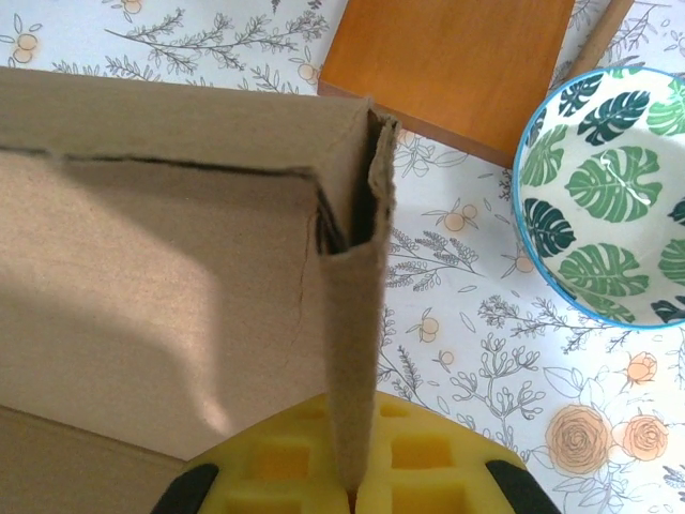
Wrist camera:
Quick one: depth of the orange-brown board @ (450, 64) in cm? 22.6 cm
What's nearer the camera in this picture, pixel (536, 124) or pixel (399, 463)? Pixel (399, 463)
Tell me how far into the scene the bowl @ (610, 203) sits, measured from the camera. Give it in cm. 23.5 cm
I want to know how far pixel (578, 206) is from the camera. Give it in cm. 23.4 cm
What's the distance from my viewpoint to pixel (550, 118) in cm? 19.8 cm
